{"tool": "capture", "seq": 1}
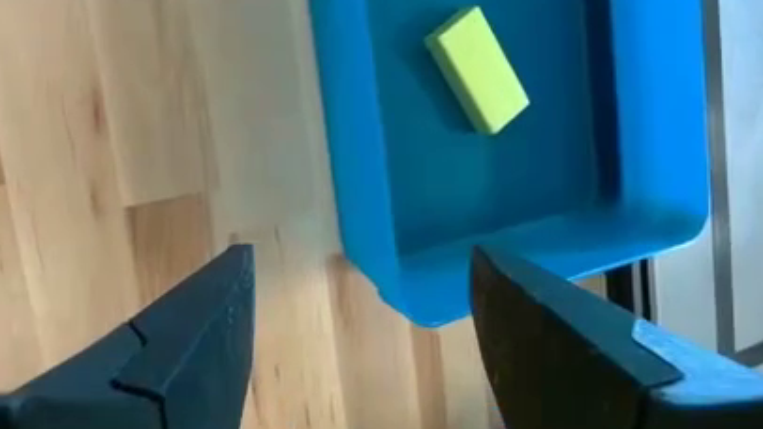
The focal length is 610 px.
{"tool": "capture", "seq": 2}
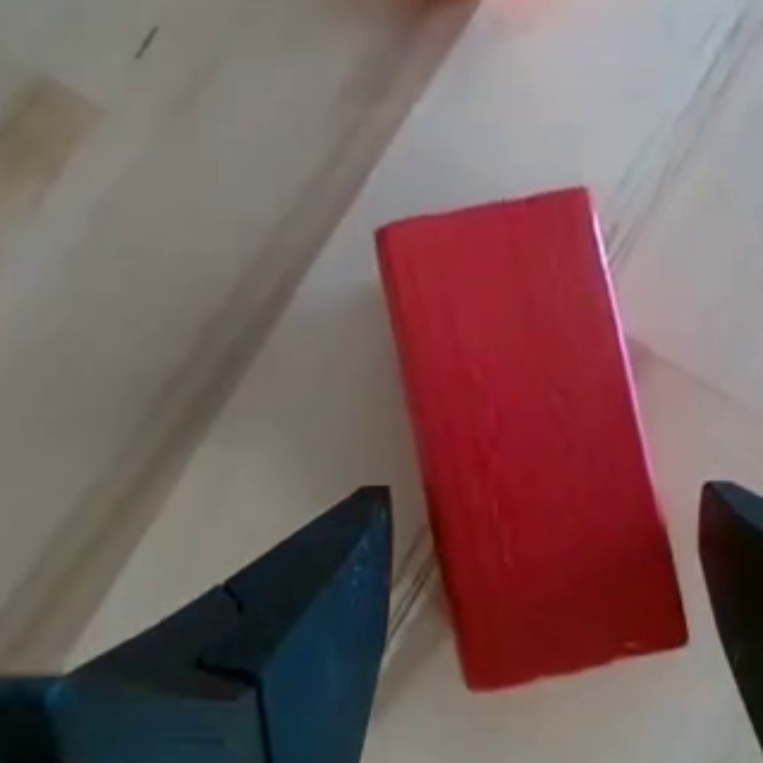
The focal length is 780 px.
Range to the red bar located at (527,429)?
~9.8 centimetres
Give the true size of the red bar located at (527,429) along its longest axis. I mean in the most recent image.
~6.0 centimetres
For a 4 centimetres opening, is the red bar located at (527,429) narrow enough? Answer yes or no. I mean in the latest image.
Yes
